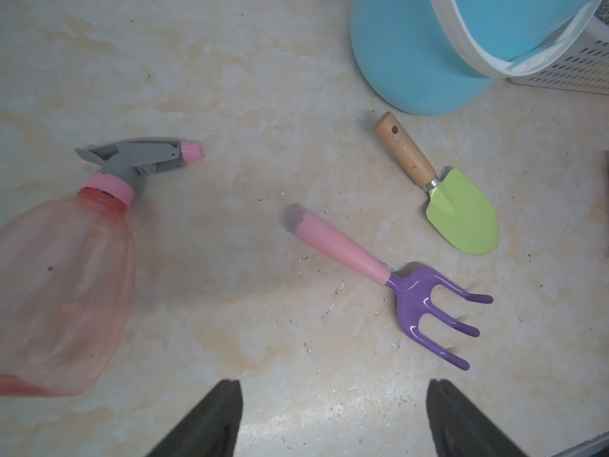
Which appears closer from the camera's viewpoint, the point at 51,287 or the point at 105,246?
the point at 51,287

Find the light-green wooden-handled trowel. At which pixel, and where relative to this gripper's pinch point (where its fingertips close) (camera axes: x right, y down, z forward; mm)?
(463, 213), offset (170, -71, 179)

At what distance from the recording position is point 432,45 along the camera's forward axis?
7.60 inches

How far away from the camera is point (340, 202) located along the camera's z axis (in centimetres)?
26.0

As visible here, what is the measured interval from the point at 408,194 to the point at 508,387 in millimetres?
222

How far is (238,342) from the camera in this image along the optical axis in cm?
22.2

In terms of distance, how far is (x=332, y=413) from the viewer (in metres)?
0.220

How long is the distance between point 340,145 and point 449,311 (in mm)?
201

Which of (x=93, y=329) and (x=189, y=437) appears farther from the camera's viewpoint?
(x=93, y=329)

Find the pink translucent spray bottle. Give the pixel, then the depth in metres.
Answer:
[44, 285], 0.155 metres

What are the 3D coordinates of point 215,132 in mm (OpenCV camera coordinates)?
(-82, -83, 254)

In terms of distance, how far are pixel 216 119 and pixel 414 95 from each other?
0.192 metres

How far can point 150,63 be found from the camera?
258 millimetres

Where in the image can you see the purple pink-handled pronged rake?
[419,300]

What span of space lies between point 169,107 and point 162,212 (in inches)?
3.64

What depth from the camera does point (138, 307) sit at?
0.713 feet

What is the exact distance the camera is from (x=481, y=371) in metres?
0.247

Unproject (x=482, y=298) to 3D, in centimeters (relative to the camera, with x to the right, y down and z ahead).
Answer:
(18.3, 6.8, 24.4)

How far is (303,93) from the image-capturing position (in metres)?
0.276

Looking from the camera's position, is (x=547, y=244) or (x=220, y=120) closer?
(x=220, y=120)
